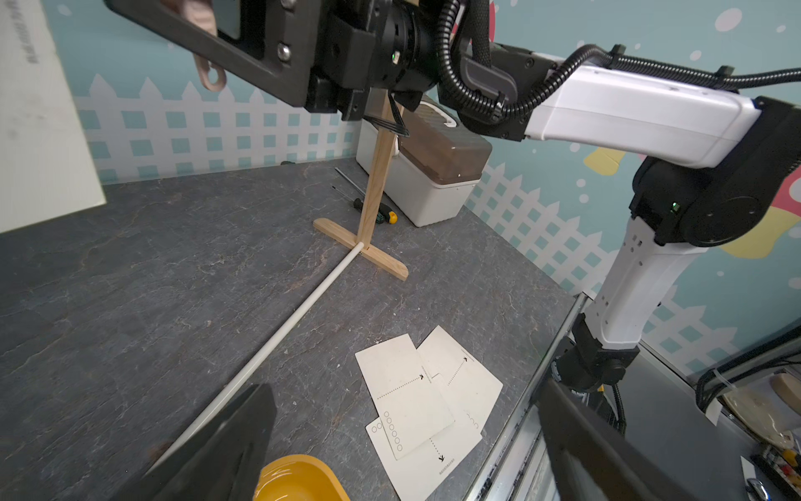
<question>L/R offset to the white rod at (263, 353) from the tips?</question>
<answer>Something like 18.4 cm to the left.</answer>
<question>What advance is still needed to bring the fingertips level with the white rod at (263, 353)?</question>
<answer>20.3 cm along the approach axis.</answer>
